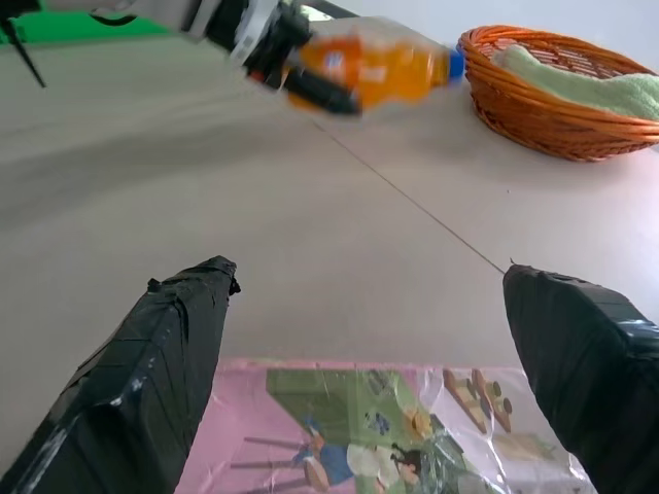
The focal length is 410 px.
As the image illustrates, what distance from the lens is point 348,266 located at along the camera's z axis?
0.993 ft

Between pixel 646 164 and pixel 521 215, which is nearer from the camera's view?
pixel 521 215

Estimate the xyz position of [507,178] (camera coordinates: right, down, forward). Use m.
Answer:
(0.192, -0.074, 0.424)

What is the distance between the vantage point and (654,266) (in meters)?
0.349

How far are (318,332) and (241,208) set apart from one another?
0.132 m

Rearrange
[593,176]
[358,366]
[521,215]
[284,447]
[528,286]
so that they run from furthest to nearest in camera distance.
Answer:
[593,176]
[521,215]
[358,366]
[284,447]
[528,286]

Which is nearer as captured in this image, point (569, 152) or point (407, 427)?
point (407, 427)

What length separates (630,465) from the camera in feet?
0.201

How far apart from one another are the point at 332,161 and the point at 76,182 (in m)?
0.225

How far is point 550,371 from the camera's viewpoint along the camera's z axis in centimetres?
8.0

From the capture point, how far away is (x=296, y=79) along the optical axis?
32.5cm

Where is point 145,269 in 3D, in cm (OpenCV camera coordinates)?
(-12.2, 1.4, 27.5)

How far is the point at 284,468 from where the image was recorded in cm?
18.6

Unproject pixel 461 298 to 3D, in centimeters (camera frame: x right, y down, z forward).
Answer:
(10.0, 3.7, 29.4)

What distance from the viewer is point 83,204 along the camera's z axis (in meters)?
0.312

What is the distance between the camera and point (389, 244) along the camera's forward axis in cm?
32.6

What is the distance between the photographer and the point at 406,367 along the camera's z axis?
0.788ft

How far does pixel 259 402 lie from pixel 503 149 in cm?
40.5

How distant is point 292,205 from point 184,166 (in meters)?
0.106

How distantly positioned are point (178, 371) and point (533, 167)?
0.475 meters

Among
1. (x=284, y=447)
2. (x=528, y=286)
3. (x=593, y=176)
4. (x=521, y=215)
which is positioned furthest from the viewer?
(x=593, y=176)

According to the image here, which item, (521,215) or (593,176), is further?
(593,176)
